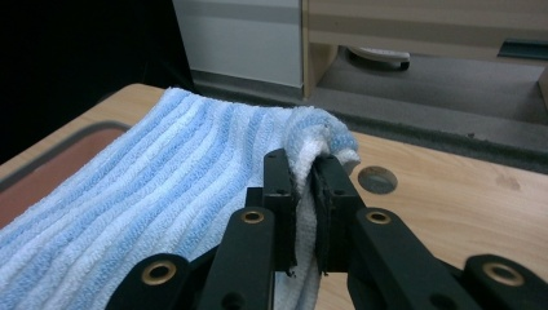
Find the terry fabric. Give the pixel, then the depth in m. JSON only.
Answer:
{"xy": [160, 175], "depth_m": 0.145}

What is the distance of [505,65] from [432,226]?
1.883m

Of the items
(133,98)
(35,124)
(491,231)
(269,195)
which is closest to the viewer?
(269,195)

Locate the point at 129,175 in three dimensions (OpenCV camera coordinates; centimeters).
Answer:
(-7.3, 1.0, 14.2)

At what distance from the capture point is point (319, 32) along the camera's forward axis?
4.312 ft

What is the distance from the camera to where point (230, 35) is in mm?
1484

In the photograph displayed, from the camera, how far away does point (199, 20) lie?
149.6 centimetres

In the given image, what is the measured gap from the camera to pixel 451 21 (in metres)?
1.078

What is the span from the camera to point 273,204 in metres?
0.076

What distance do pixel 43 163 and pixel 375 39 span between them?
1273 millimetres

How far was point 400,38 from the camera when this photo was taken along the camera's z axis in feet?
3.907

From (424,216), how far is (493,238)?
0.218 ft

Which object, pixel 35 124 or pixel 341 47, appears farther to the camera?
pixel 341 47

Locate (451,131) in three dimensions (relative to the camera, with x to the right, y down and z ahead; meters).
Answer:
(0.817, -0.108, 1.281)

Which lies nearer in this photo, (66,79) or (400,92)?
(66,79)

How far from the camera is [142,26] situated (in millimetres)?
1292

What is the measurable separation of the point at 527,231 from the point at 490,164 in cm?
9.9

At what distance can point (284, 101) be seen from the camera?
1582mm
